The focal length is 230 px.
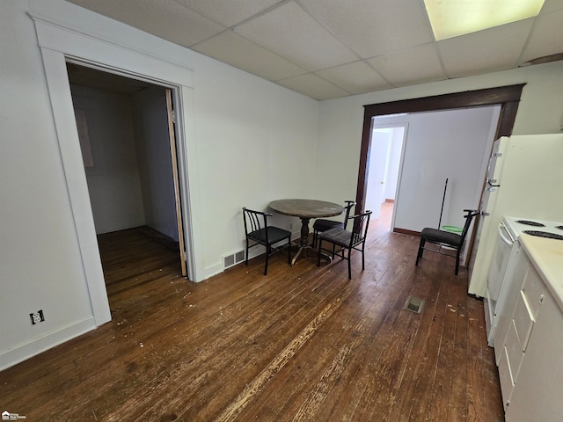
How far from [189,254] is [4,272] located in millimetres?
1320

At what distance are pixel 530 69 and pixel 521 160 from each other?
3.60ft

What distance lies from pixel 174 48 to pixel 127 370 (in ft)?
8.46

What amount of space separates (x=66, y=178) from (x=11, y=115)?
43cm

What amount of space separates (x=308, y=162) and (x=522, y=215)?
2.73m

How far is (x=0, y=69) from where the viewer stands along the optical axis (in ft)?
4.29

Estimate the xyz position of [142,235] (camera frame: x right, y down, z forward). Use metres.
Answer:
(-2.47, 0.43, 4.05)

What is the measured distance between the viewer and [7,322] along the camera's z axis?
1.50 meters

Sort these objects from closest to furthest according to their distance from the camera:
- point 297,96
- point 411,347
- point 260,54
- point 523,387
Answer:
point 523,387
point 411,347
point 260,54
point 297,96

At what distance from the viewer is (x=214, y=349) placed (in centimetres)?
173

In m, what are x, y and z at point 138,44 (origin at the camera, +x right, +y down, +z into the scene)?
(-1.14, -1.33, 1.82)

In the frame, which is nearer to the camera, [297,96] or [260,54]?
[260,54]

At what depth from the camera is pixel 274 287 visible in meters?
2.53

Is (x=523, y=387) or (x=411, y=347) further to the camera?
(x=411, y=347)

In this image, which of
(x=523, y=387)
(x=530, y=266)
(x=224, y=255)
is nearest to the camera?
(x=523, y=387)

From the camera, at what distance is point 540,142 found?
1919 millimetres

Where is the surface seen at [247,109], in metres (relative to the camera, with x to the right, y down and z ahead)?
(-0.41, -1.24, 2.78)

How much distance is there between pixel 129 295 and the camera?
232 centimetres

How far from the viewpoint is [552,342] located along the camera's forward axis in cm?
94

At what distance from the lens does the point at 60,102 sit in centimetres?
152

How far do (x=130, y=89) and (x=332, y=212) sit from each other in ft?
12.3

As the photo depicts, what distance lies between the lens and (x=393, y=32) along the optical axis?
5.77 ft

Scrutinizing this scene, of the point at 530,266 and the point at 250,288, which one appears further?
the point at 250,288
